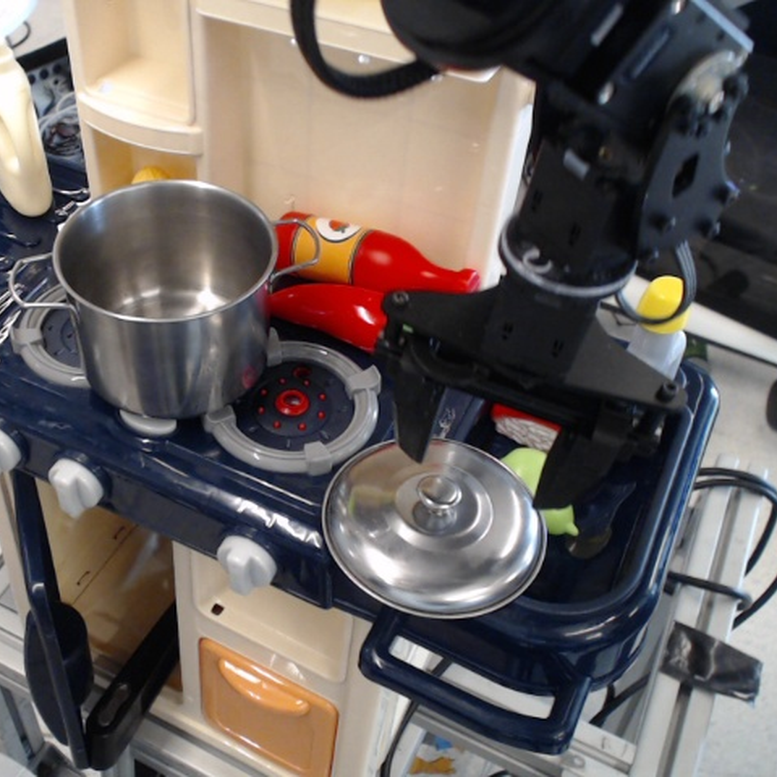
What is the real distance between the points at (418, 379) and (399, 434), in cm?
3.4
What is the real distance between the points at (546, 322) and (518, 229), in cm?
3.1
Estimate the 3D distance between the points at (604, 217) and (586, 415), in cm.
9.1
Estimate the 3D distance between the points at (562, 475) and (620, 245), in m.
0.10
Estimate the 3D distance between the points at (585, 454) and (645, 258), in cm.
8.3
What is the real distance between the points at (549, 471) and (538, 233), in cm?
11.5
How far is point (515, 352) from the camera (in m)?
0.32
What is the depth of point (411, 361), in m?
0.34
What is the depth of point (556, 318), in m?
0.30
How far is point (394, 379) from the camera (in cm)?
34.4
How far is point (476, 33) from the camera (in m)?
0.18
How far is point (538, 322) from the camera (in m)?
0.30
